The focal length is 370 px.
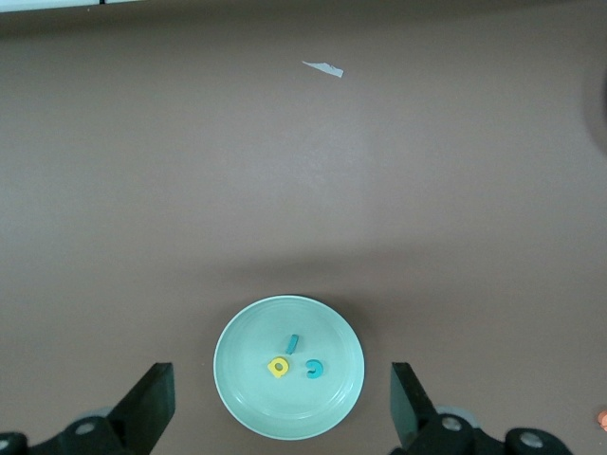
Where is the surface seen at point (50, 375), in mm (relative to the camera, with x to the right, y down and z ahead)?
(-362, 204, 515)

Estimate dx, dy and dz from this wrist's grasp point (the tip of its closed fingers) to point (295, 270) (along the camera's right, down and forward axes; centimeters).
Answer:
(-0.5, -1.0, 33.2)

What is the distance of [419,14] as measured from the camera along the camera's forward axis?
0.468 metres

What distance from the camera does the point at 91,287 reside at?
1.656ft

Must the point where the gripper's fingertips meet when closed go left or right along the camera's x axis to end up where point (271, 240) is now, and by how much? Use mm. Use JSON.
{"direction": "left", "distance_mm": 36}

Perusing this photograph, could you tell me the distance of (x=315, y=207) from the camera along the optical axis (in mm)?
489

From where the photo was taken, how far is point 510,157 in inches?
18.82

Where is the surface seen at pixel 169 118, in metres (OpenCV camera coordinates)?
(-0.182, -0.151, 0.485)

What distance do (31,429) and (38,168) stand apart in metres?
0.371

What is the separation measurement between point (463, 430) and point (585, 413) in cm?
56.1

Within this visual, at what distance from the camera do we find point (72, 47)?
0.481m

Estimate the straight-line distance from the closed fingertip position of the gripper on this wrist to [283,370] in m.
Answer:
0.355

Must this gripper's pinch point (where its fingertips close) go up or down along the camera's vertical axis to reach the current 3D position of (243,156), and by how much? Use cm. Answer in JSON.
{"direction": "up", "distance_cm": 16.1}

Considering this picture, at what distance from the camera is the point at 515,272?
1.605 feet

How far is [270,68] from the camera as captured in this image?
477 mm

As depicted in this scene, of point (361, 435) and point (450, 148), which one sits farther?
point (361, 435)

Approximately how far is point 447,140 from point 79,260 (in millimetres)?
522

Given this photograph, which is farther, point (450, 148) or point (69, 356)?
point (69, 356)

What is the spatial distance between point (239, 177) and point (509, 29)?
39.7 cm

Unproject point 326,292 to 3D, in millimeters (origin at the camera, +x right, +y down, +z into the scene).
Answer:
(27, 82, 498)

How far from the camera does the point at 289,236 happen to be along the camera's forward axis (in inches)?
19.41

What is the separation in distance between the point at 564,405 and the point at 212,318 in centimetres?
49.8

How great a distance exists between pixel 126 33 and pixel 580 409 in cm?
79.4

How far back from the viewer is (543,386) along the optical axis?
500 mm
